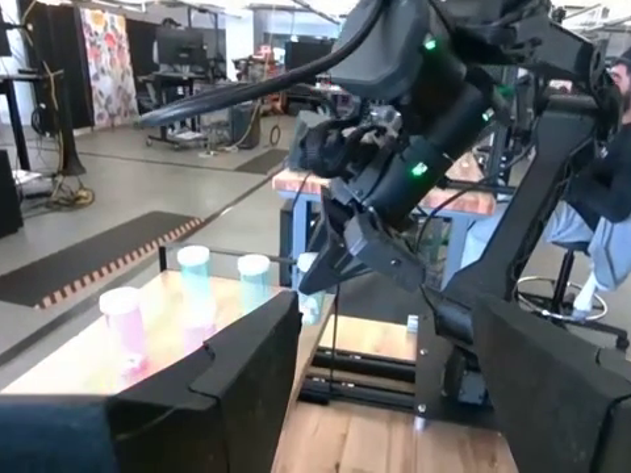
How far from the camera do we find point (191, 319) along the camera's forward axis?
0.401 m

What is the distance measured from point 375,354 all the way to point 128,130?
628.1 centimetres

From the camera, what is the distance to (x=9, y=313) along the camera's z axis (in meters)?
2.185

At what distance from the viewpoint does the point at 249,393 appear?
68mm

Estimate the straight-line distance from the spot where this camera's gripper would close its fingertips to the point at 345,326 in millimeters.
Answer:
547

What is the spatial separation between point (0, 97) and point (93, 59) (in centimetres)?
155.2

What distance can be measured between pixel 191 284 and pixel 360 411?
0.248 m

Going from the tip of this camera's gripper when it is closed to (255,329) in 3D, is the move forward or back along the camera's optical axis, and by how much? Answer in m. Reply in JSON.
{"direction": "back", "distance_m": 0.026}

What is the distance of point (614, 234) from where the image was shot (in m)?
1.609

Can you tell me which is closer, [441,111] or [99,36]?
[441,111]

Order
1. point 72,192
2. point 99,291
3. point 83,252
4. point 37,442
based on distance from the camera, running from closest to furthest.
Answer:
point 37,442 < point 99,291 < point 83,252 < point 72,192

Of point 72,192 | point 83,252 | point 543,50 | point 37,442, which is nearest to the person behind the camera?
point 37,442

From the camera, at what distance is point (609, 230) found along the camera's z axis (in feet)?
5.308

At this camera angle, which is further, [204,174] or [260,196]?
[204,174]

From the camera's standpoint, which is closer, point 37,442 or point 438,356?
point 37,442

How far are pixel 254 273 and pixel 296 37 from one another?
5267 millimetres

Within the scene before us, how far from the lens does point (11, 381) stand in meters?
1.749

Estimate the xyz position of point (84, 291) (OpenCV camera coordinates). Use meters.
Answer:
(-1.231, 0.294, 2.392)

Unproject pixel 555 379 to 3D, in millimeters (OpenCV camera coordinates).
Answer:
(41, 24, 69)

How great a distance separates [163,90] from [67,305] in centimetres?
332.5

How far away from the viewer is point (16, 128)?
3709 millimetres

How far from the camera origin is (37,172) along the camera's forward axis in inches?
150.49

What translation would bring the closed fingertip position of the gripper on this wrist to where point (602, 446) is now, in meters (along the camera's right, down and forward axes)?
(0.022, 0.011, -0.050)

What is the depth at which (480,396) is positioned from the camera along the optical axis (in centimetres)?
45.7

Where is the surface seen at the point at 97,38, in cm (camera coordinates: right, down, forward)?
(-253.8, -232.1, 522.9)

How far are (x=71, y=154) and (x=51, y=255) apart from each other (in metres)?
1.549

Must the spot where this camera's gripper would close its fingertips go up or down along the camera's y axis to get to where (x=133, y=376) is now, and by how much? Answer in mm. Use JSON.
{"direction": "down", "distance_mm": 83}
